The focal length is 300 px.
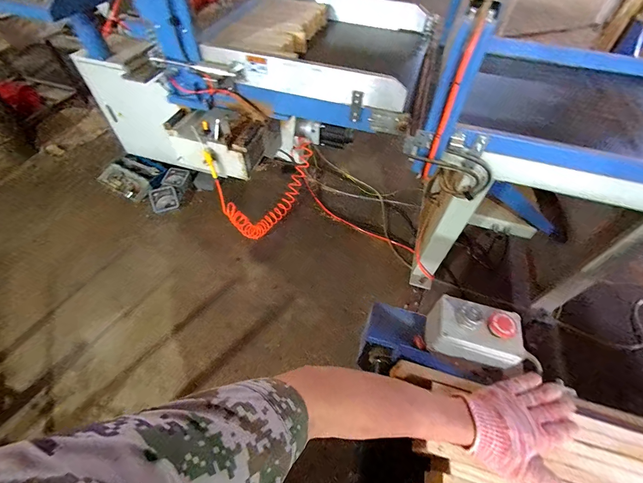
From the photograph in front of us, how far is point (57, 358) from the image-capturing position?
1358 mm

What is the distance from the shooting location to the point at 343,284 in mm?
1655

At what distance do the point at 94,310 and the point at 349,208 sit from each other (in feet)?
5.104

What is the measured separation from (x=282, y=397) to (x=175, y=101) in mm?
1386

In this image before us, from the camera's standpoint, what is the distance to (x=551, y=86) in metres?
1.337

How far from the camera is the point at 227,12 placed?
1365mm

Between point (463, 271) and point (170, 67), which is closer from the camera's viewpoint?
point (170, 67)

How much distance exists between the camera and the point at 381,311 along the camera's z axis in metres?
0.602

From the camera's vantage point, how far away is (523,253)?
1.564 metres

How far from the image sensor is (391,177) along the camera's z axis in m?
2.057

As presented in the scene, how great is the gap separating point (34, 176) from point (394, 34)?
8.046 feet

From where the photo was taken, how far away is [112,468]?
187 mm

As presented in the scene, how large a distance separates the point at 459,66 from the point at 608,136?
41.08 inches

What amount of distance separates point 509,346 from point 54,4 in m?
2.144

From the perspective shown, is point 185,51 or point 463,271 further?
point 463,271

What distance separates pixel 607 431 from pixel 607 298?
165.9 cm

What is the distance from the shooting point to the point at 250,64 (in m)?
1.123

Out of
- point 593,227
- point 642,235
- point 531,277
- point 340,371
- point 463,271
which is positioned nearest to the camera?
point 340,371

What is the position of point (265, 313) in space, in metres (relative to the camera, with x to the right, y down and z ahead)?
(-0.290, 0.374, 1.570)

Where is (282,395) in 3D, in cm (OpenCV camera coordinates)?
(-3.8, 15.0, 29.6)

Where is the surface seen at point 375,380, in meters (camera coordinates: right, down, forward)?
(0.067, 0.171, 0.370)

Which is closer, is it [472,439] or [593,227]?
[472,439]

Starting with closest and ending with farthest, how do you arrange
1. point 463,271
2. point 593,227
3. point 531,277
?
point 593,227 → point 531,277 → point 463,271
